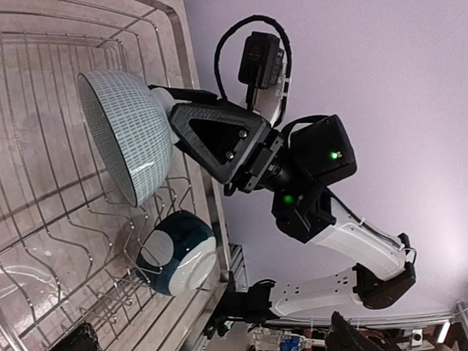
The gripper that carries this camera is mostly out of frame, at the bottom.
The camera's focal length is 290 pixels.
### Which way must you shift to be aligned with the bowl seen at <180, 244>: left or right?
Left

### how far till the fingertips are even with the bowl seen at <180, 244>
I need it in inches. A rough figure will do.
Roughly 8 inches

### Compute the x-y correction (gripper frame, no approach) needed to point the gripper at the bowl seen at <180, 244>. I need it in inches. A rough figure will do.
Left by 1 inch, down by 4 inches

